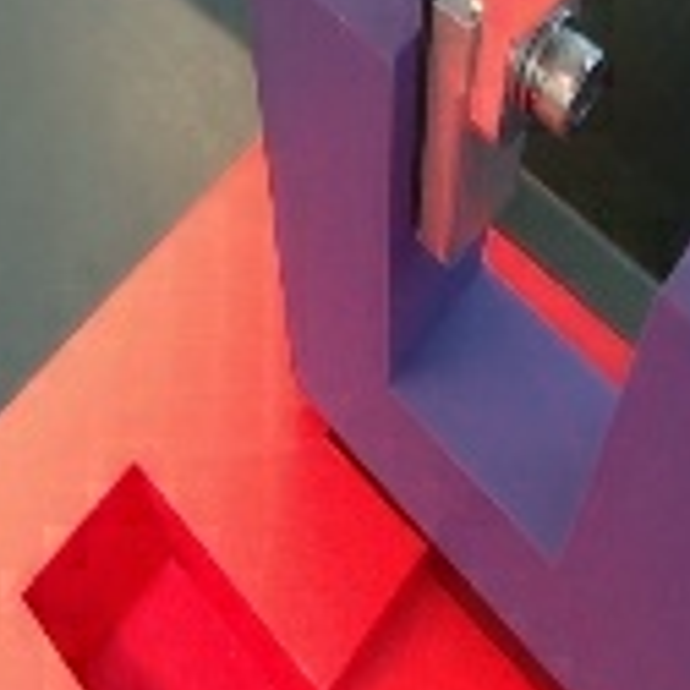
**Question:** How much more depth does the point at (616, 265) have than the point at (134, 621)?
1: 54 mm 2: 12 mm 3: 26 mm
**Answer:** 1: 54 mm

**Question:** Tell me if the point at (249, 632) is farther away than the point at (484, 13).
1: No 2: Yes
**Answer:** 2: Yes

**Question:** In this photo, does the point at (572, 418) lie less than 400 mm from the point the shot was taken from?
1: Yes 2: No
**Answer:** 1: Yes

**Question:** Quick check: how far is the point at (249, 632) from the point at (134, 621)?
1: 40 mm 2: 87 mm
**Answer:** 1: 40 mm

**Question:** Compute the depth of the point at (528, 380) in camera coordinates.
1: 38 mm 2: 173 mm 3: 81 mm
**Answer:** 2: 173 mm

**Question:** In the actual world, the point at (528, 380) is how far from the point at (572, 418)?
**Answer:** 10 mm

